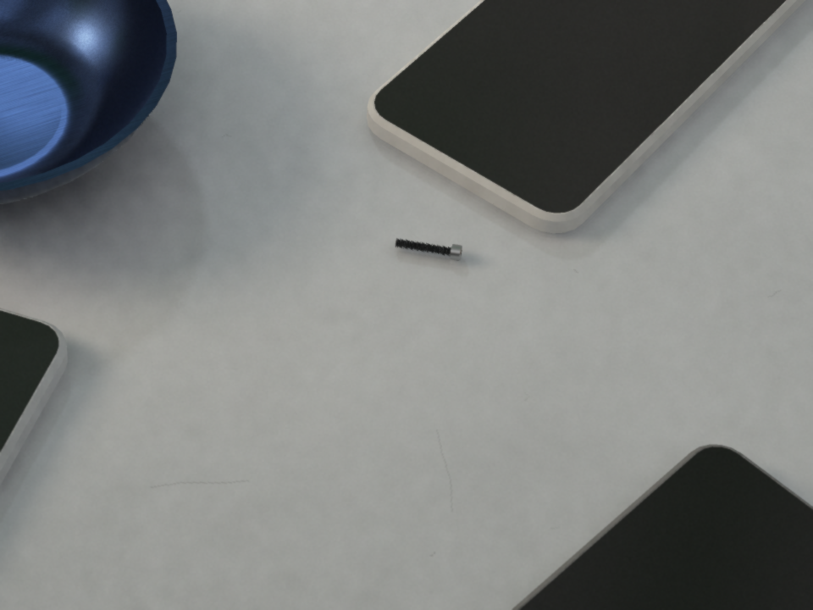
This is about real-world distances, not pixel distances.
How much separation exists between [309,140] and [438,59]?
0.161 feet

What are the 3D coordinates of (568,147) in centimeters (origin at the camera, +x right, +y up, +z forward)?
(4.8, 4.7, 65.4)

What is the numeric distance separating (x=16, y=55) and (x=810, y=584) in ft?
0.95

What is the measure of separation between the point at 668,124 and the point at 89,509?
21.7 centimetres

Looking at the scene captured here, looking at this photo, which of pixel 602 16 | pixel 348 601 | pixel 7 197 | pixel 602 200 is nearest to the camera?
pixel 348 601

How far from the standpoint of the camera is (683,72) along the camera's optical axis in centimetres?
67.8

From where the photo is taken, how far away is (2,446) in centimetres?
57.0

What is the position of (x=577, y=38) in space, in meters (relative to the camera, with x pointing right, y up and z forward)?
(0.053, 0.083, 0.685)

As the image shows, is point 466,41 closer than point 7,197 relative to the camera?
No

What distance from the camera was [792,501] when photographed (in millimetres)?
573

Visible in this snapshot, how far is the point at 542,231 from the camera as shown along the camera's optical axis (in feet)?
2.11

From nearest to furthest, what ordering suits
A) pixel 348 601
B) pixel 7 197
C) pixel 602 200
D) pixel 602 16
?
pixel 348 601, pixel 7 197, pixel 602 200, pixel 602 16

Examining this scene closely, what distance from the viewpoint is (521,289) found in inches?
24.68

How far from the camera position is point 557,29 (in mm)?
688

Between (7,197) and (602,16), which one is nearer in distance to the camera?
(7,197)

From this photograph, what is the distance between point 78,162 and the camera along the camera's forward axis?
1.983 feet

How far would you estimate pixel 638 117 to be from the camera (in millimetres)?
664

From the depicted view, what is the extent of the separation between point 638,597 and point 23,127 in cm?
23.6

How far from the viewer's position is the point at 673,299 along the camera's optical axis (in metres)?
0.63

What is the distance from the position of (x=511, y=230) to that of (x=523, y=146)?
1.11 inches

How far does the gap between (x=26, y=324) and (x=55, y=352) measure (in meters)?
0.01

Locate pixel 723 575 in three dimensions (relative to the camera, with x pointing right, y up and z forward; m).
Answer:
(0.081, -0.069, 0.557)
